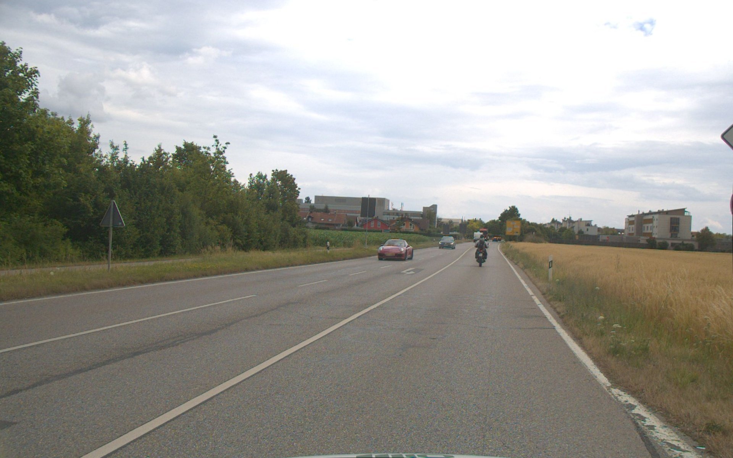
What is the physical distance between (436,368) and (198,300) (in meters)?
7.61

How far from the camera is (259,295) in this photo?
14462 mm

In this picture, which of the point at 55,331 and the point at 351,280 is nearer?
the point at 55,331

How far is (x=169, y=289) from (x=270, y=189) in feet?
118

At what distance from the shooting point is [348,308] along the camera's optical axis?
12556mm

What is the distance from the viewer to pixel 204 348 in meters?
7.90

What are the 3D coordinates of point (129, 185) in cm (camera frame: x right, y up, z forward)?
(-1209, 190, 3062)

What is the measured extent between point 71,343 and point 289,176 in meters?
47.6

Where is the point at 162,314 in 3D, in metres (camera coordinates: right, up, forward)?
(-3.71, -1.50, 10.86)

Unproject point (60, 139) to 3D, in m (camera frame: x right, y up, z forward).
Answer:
(-12.75, 3.35, 25.23)

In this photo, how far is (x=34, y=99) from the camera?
2297 cm

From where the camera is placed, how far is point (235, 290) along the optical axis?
15809 mm

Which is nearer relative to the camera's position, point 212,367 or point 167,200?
point 212,367

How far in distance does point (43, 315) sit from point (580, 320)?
360 inches

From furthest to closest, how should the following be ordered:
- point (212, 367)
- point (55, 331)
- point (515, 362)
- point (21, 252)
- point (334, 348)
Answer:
point (21, 252) > point (55, 331) > point (334, 348) > point (515, 362) > point (212, 367)

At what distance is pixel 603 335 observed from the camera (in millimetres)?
9152

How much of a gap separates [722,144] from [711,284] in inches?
271

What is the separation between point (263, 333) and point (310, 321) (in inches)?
56.6

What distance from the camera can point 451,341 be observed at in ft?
29.4

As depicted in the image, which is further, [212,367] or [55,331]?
[55,331]

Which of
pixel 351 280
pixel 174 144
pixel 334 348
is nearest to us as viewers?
pixel 334 348

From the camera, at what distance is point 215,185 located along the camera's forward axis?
41.1 metres

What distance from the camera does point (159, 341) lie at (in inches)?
329
